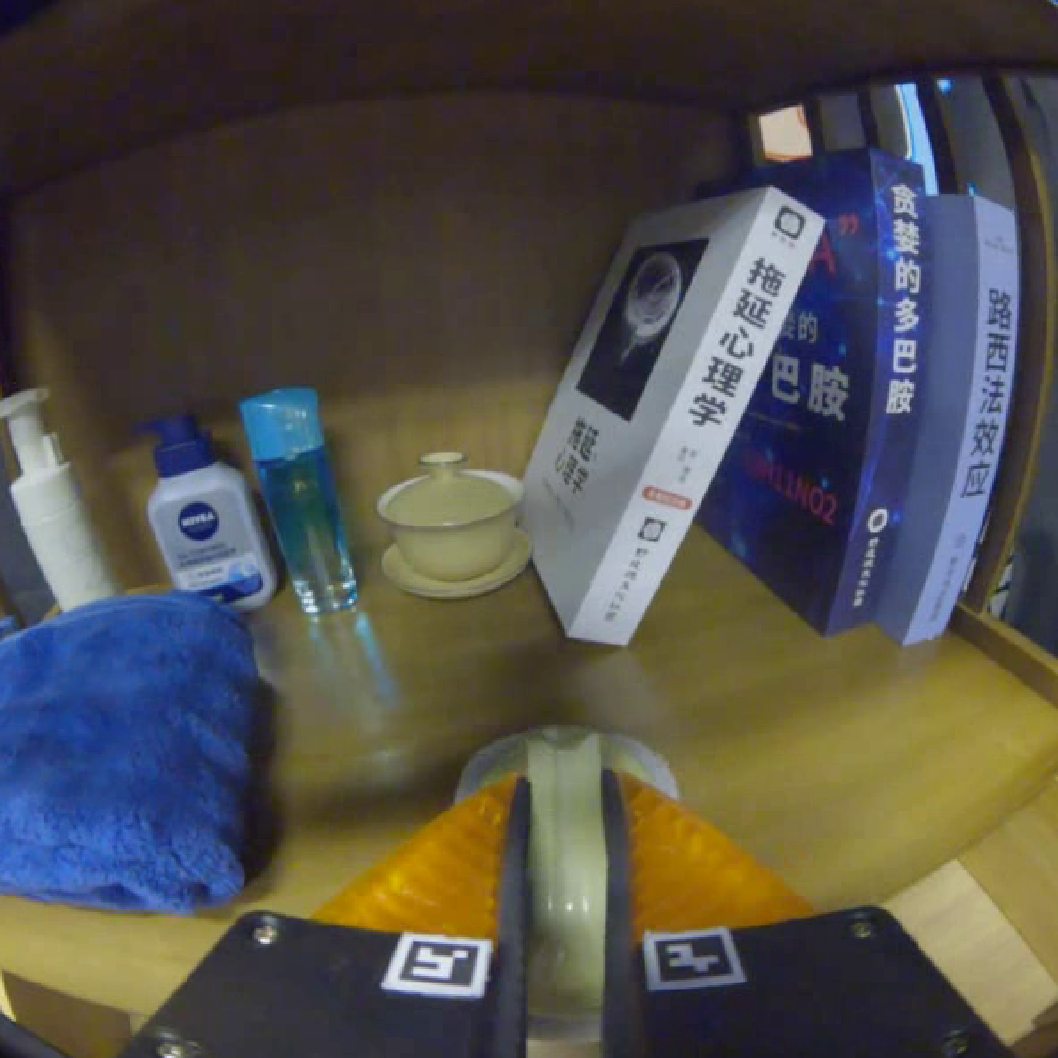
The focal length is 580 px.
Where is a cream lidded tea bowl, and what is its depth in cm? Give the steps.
Pixel: (448, 516)
Edges: (386, 529), (519, 521)
Size in the image = sqrt((519 - 386)^2 + (529 - 521)^2) = 133 px
Real size: about 7.0 cm
Distance = focal length * real size / size in the image = 580 * 7.0 / 133 = 30.5 cm
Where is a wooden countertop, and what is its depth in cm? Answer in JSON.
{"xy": [822, 717], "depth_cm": 22.5}
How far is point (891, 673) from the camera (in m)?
0.245
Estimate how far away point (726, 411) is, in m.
0.232
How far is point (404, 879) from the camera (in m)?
0.084
